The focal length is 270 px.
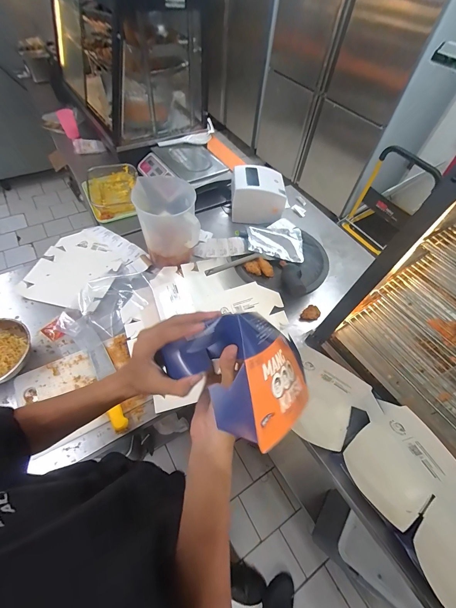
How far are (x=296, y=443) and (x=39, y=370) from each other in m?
1.231

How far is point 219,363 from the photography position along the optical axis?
0.340 m

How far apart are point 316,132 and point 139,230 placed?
1.758 m

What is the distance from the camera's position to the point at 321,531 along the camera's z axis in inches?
40.13

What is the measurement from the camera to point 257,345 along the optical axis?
355 mm

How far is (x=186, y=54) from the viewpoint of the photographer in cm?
108.6

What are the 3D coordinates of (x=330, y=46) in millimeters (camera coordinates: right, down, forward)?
(668, -1683, 1762)

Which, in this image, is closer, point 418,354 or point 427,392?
point 427,392

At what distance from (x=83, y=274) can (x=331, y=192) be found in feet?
7.019

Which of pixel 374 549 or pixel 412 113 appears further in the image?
pixel 412 113

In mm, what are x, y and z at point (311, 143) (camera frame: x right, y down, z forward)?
(659, -1264, 2123)

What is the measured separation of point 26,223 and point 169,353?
2.575 metres

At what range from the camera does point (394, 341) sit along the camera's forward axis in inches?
28.10

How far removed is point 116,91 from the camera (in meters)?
1.057

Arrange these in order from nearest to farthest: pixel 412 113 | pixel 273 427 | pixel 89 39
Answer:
pixel 273 427, pixel 89 39, pixel 412 113

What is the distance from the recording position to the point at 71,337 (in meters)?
0.811

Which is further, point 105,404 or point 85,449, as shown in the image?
point 85,449

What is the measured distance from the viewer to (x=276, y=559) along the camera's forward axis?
1122mm

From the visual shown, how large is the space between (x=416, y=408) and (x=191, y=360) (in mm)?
564

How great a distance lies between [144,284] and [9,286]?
44.4 cm

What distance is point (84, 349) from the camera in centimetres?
78.4

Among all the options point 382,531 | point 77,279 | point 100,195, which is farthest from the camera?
point 100,195

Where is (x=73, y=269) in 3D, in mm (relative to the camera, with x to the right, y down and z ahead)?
(-549, -121, 955)
